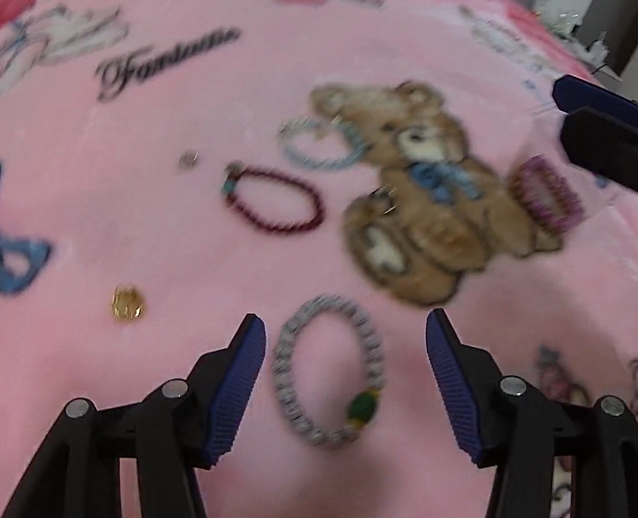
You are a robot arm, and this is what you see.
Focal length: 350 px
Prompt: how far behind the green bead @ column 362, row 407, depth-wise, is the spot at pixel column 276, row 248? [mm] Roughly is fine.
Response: 51 mm

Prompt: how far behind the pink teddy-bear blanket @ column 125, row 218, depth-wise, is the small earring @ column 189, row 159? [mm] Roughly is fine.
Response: 33 mm

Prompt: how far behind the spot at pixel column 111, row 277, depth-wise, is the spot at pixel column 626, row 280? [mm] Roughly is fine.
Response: 57 mm

